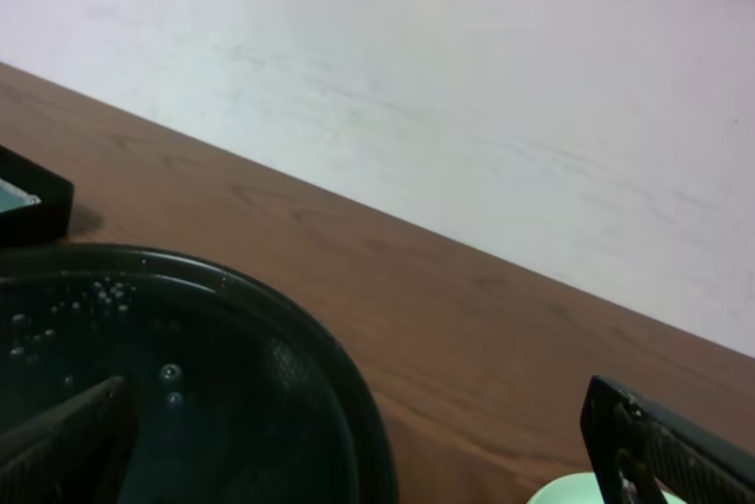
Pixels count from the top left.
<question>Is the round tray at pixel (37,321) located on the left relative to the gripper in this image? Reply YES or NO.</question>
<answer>YES</answer>
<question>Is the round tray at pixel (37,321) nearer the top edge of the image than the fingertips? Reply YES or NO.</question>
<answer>YES.</answer>
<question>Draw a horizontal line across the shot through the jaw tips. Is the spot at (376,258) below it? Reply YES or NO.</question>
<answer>NO.</answer>
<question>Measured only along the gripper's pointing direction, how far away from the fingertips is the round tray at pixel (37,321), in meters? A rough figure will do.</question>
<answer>The round tray at pixel (37,321): 0.19 meters.</answer>
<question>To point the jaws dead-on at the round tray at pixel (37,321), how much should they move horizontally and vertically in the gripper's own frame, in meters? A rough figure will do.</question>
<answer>Move 0.22 meters to the left and 0.10 meters down.</answer>
